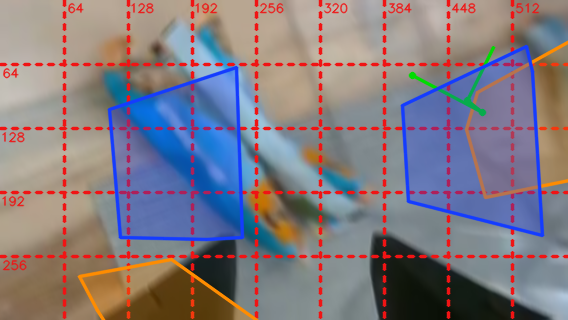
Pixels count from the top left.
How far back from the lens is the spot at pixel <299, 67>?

25.9 cm

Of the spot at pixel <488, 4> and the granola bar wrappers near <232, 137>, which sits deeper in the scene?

The spot at pixel <488, 4>

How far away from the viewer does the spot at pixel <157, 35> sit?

21.9 cm

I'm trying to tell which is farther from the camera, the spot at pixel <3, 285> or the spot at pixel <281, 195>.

The spot at pixel <281, 195>

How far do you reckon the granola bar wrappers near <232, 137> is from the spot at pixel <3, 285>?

11.7 cm

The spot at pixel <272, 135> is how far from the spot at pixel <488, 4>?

25.3 cm

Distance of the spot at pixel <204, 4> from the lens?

23.3 cm

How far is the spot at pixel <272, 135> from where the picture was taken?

21.0 cm

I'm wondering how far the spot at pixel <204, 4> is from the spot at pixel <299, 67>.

6.4 cm

